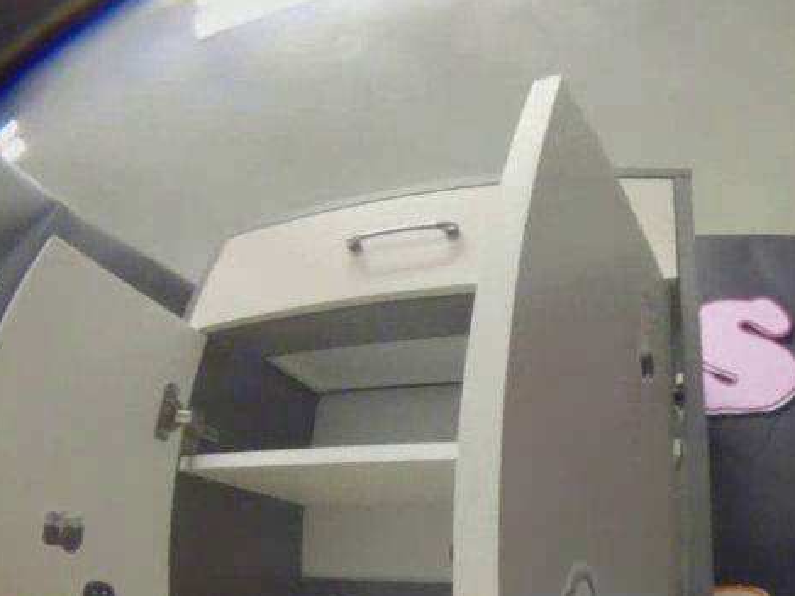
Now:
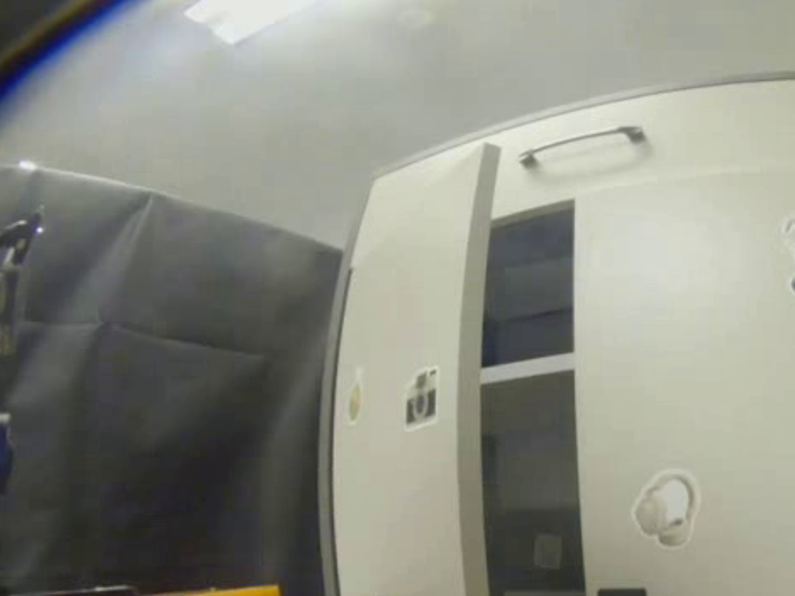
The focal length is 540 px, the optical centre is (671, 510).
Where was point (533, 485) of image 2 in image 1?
[333, 555]
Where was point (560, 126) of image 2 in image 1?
[394, 210]
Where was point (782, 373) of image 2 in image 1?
hidden
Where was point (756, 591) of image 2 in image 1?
out of view
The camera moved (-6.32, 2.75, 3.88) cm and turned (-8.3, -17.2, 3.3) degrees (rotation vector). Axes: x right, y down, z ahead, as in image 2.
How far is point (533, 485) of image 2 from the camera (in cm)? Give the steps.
Match in image 1: (333, 555)
Lens distortion: too large to triangulate
Depth by eye ≈ 70.1 cm
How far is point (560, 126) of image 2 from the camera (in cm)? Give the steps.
Match in image 1: (394, 210)
Lens distortion: too large to triangulate
Depth by eye ≈ 38.4 cm
